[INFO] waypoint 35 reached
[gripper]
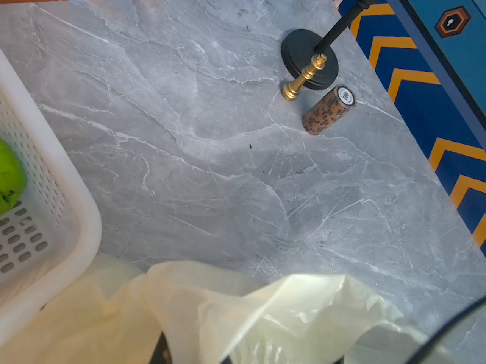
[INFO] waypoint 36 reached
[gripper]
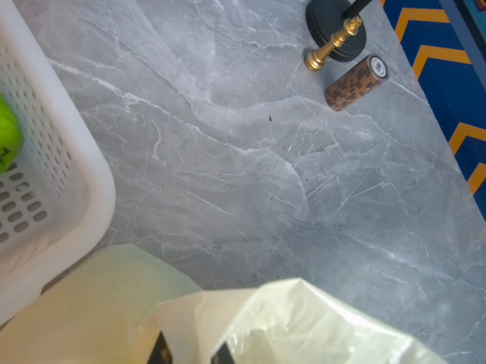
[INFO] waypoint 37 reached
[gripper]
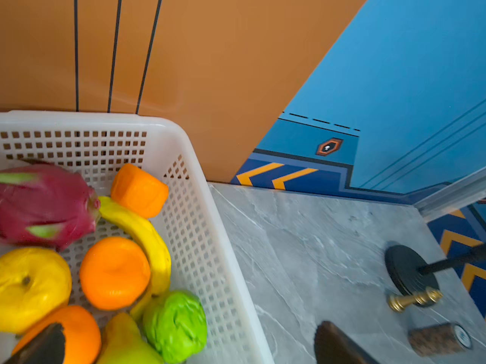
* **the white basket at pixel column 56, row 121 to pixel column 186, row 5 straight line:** 0.18 metres.
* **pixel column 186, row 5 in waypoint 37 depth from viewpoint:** 0.24 metres.
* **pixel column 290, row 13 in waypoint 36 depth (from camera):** 0.44 metres.
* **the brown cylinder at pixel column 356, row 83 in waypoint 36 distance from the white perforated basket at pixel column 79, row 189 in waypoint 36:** 0.37 metres.
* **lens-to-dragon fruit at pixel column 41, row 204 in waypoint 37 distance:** 0.21 metres.
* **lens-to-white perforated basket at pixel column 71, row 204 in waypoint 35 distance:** 0.16 metres.
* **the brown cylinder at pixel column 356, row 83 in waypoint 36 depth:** 0.39 metres.
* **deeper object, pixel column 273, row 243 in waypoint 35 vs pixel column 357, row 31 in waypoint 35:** Pixel column 357, row 31 in waypoint 35.
